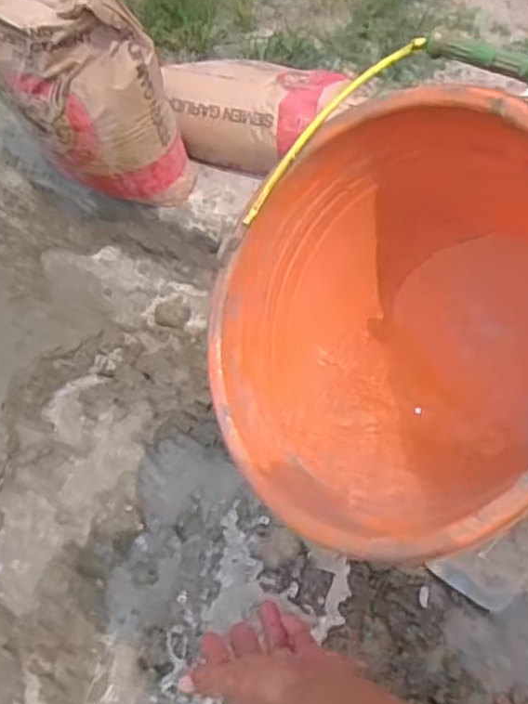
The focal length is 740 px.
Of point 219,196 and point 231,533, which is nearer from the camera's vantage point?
point 231,533

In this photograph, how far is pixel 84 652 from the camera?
1.248 m

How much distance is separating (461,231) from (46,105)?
0.980m

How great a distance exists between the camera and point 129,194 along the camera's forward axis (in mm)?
1528

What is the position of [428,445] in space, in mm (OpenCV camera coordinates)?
(131, 74, 585)

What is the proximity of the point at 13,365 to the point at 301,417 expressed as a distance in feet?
3.671

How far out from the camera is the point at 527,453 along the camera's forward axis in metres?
0.579

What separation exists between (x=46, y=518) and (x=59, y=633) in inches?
8.46

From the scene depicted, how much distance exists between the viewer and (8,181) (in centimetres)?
165.2

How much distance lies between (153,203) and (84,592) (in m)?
0.769

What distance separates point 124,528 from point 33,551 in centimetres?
18.5

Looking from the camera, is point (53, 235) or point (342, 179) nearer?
point (342, 179)

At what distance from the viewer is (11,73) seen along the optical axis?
1.312 metres

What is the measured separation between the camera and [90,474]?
4.631 ft

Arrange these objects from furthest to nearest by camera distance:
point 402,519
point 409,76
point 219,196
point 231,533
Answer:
point 409,76 > point 219,196 > point 231,533 > point 402,519

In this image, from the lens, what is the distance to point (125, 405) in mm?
1467

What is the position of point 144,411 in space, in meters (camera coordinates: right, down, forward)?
(-0.230, 0.115, 1.448)

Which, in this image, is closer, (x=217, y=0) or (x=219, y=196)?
(x=219, y=196)

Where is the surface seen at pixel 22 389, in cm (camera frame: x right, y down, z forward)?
(-47.4, 7.3, 148.7)

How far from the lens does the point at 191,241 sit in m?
1.591

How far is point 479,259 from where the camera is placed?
62.1 centimetres

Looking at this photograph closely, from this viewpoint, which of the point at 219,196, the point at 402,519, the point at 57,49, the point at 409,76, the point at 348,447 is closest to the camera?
the point at 402,519

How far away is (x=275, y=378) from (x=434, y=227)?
0.645 feet
